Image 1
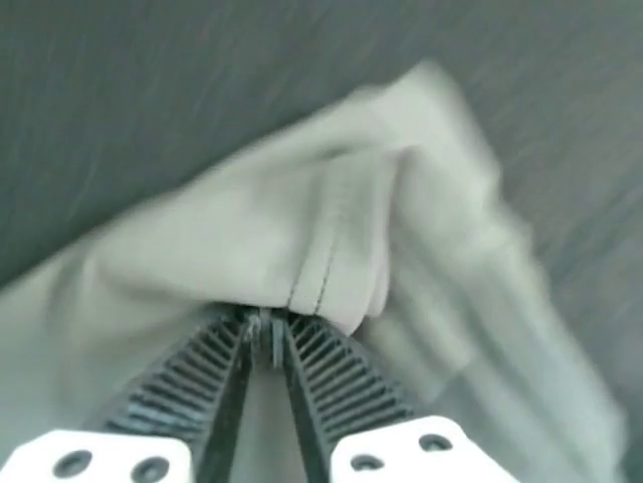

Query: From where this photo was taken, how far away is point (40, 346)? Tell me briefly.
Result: It's 15.4 cm away.
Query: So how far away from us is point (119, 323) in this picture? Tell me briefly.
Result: 15.1 cm from the camera.
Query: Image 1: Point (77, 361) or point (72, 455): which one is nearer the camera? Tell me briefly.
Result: Pretty sure it's point (72, 455).
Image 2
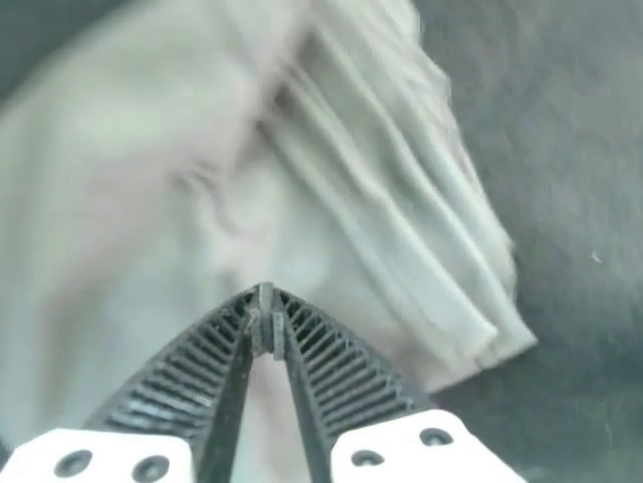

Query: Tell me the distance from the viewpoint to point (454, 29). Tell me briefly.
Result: The camera is 19.0 cm from point (454, 29).
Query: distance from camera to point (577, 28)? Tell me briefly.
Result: It's 18.5 cm away.
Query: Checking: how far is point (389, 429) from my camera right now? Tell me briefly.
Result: Depth: 8.5 cm.
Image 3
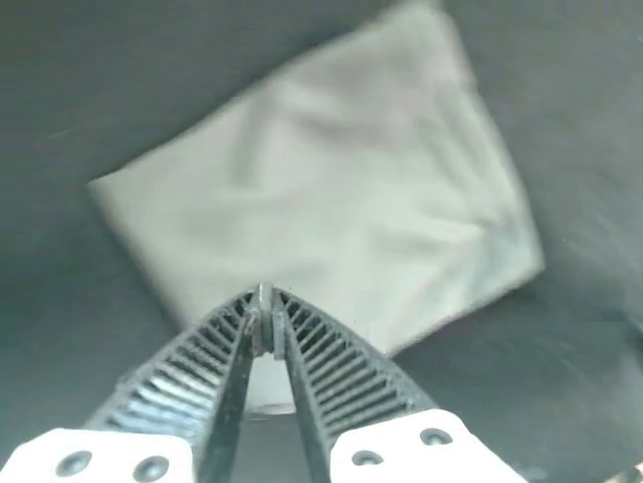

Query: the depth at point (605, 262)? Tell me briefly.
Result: Point (605, 262) sits about 25.2 cm away.
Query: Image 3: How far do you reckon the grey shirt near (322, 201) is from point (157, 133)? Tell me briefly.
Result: About 10.5 cm apart.
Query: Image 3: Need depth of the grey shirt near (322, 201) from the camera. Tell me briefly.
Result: The camera is 27.2 cm from the grey shirt near (322, 201).
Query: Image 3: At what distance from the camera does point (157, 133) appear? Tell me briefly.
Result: 26.9 cm or so.
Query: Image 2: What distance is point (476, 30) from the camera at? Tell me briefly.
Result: 18.9 cm.
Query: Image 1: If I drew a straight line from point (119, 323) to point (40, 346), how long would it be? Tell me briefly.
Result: Close to 2.9 cm.
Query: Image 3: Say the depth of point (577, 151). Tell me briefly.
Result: It's 26.6 cm away.
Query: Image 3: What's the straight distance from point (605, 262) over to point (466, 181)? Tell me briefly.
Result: About 8.7 cm.
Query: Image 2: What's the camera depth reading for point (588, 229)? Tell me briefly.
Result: Estimated at 17.8 cm.
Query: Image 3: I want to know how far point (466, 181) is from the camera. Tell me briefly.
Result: That's 26.9 cm.
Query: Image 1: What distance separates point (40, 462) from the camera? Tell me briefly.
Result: Around 7.7 cm.
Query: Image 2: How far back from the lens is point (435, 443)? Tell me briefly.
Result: The camera is 8.4 cm from point (435, 443).
